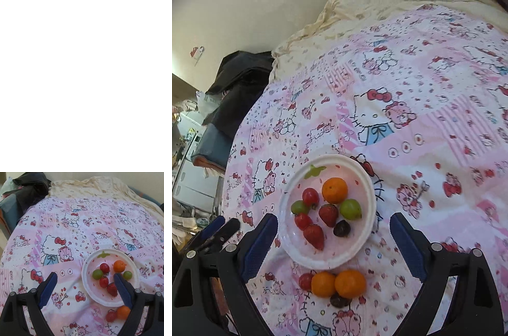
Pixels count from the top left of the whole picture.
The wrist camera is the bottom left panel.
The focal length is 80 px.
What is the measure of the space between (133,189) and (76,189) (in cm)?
88.7

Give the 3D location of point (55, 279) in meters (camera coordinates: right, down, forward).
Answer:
(-0.036, 0.035, 0.105)

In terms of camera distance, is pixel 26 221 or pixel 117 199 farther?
pixel 117 199

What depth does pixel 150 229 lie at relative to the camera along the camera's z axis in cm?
40.7

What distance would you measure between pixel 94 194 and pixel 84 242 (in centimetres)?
71.9

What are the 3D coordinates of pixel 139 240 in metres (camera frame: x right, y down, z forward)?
(0.279, -0.062, 0.328)

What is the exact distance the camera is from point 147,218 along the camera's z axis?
20.11 inches

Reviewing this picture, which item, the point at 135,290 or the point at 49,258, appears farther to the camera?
the point at 49,258

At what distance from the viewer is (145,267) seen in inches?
9.96

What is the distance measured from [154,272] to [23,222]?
605 millimetres

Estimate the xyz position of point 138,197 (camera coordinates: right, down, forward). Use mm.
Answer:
(726, -728, 684)

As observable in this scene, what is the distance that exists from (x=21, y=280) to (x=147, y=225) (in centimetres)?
74.2

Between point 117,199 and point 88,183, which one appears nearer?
point 117,199

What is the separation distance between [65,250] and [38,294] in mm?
209

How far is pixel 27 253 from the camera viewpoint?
9.14 inches

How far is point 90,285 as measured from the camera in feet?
0.737

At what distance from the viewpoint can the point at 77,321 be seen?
160 mm

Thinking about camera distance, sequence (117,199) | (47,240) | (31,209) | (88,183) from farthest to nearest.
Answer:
(88,183), (117,199), (31,209), (47,240)

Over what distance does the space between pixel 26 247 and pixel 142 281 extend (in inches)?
16.88

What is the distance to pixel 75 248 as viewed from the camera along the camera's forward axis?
0.939 ft

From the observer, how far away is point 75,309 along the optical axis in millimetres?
174

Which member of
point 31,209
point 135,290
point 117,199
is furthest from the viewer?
point 117,199

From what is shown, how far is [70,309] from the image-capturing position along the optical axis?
0.173 m
